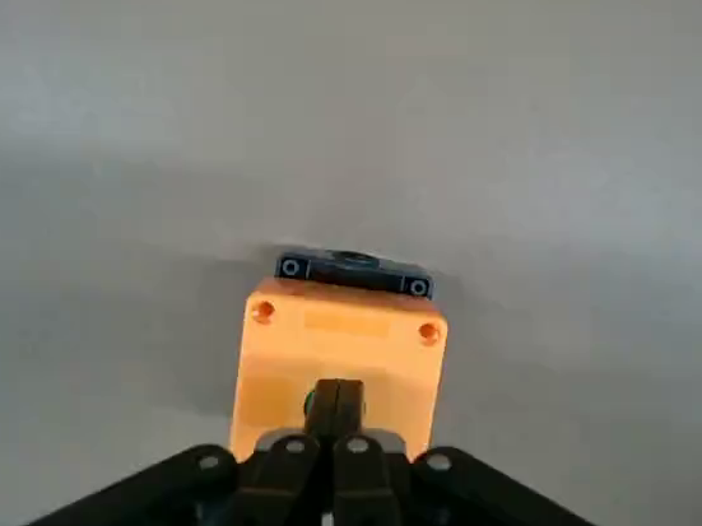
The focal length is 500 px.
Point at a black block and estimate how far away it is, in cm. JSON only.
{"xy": [352, 273], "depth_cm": 21.7}
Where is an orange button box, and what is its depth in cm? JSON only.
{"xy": [342, 359], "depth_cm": 17.0}
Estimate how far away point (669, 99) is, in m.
0.25
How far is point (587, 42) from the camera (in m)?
0.24
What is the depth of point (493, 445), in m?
0.26
